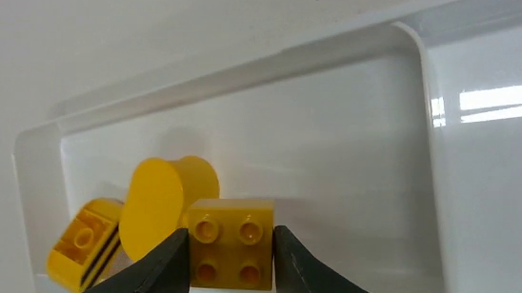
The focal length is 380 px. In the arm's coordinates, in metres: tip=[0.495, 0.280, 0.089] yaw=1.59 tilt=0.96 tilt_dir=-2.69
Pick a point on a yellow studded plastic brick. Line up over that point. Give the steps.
Yellow studded plastic brick: at (230, 230)
Going straight down, the gripper lands at: (232, 234)
Offset right in the image ≈ 0.005 m
Offset up in the image ≈ 0.003 m
Image right, in the arm's axes = (cos(yaw), sin(yaw)) = (cos(1.59), sin(1.59)) = (-0.019, 1.000)
Image up, in the arm's axes = (-sin(yaw), cos(yaw)) = (-1.000, -0.019)
Move = offset right × image right + offset up × image up = 0.005 × (-0.019, 1.000) + 0.003 × (-1.000, -0.019) = (-0.003, 0.005) m
New position = tip + move = (0.495, 0.280) + (-0.003, 0.005) = (0.492, 0.285) m
Length of the move = √((-0.003)² + 0.005²) = 0.006 m
Lined up to begin with (within 0.02 m)? 0.006 < 0.02, so yes
